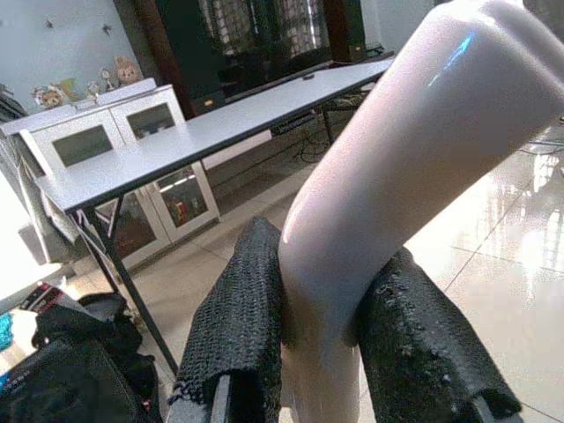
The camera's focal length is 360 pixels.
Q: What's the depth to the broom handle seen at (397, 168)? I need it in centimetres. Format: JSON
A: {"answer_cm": 6.2}
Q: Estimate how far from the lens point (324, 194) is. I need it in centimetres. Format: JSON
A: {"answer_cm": 6.8}
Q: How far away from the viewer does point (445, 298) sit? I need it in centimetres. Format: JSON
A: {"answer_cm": 6.7}
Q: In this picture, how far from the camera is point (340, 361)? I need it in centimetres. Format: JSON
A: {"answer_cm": 8.4}
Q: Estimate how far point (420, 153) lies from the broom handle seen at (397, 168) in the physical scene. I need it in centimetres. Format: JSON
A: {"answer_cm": 0.5}
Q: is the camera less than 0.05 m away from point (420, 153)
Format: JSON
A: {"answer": false}
